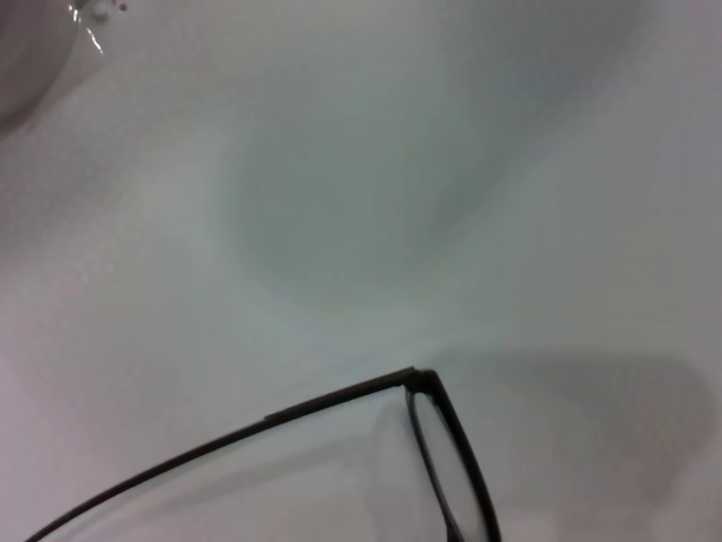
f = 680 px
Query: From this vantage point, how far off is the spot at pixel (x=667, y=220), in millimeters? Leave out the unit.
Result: 219
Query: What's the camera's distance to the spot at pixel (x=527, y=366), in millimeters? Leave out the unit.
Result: 219
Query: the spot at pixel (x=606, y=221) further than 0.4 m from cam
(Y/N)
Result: N
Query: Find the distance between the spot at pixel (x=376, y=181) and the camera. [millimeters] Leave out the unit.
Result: 204
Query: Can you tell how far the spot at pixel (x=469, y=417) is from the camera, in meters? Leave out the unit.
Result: 0.22
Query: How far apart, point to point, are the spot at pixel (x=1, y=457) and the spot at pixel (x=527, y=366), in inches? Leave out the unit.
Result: 6
